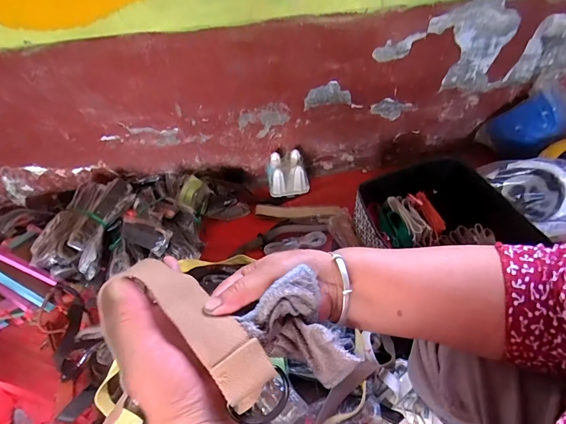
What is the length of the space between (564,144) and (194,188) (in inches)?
40.46

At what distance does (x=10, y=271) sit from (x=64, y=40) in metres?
0.55

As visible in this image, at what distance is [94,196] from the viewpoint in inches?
38.62

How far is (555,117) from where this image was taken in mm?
1029

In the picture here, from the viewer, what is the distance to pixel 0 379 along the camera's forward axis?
797mm

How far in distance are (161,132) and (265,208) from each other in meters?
0.38

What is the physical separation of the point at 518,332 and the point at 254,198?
3.043ft

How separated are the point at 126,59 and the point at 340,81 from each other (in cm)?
55.6

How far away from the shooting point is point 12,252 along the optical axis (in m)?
0.86

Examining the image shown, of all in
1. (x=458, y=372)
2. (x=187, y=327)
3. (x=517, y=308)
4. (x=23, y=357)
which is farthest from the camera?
(x=23, y=357)

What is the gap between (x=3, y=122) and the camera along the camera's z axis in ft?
3.18

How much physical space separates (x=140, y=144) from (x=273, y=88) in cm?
43.2

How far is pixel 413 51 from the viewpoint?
97.1cm

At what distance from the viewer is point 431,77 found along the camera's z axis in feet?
3.40

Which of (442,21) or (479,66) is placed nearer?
(442,21)

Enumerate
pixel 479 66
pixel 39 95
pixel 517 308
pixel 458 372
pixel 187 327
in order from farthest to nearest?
pixel 479 66
pixel 39 95
pixel 458 372
pixel 517 308
pixel 187 327

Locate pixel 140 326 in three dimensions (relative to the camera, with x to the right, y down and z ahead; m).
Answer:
(-0.097, 0.078, 0.247)

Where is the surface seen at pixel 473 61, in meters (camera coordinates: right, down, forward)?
(0.534, -0.423, 1.010)

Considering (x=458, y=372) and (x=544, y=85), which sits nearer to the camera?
(x=458, y=372)

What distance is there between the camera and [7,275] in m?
0.82

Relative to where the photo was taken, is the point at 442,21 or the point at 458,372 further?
the point at 442,21

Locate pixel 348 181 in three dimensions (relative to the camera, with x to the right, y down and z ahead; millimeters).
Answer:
(216, -102, 1186)

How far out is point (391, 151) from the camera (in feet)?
4.01
